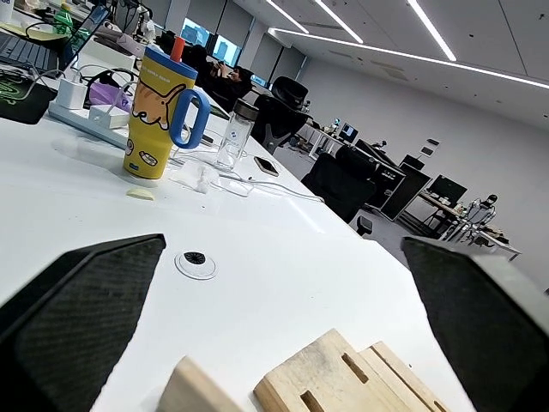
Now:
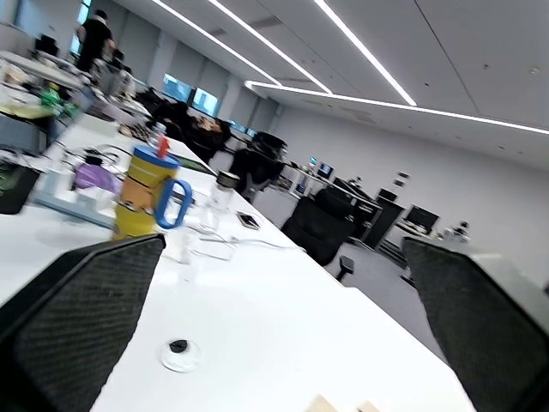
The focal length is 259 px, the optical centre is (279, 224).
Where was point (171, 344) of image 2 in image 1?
[187, 255]
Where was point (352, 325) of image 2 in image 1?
[370, 270]
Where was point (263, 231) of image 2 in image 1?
[282, 177]
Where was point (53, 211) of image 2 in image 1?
[67, 126]
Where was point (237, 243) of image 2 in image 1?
[254, 183]
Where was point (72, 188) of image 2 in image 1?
[85, 105]
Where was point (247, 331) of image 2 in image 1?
[263, 258]
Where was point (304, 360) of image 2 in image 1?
[320, 290]
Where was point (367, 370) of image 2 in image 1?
[383, 309]
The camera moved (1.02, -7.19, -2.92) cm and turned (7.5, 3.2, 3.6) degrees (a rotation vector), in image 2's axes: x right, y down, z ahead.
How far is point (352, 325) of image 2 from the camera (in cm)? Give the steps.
In image 1: (370, 270)
Lens distortion: small
With the camera's turn undone = (370, 270) rotated by (-7.5, -3.2, -3.6) degrees = (360, 299)
Shift in y = 299 - 325 = -26 px
Pixels from centre = 299 - 224 = 75 px
Depth = (focal length * move down - pixels from centre * move ahead) / shift = (259 * (-7.19) - 75 * (-2.92)) / (-26) = (-1862.21 - (-219)) / (-26) = -1643.21 / (-26) = 63.2 cm
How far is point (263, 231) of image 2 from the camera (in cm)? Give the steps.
In image 1: (282, 177)
Lens distortion: small
With the camera's turn undone = (282, 177) rotated by (-7.5, -3.2, -3.6) degrees = (266, 212)
Shift in y = 212 - 231 = -19 px
Pixels from centre = 212 - 224 = -12 px
Depth = (focal length * move down - pixels from centre * move ahead) / shift = (259 * (-7.19) - (-12) * (-2.92)) / (-19) = (-1862.21 - 35.04) / (-19) = -1897.25 / (-19) = 99.9 cm
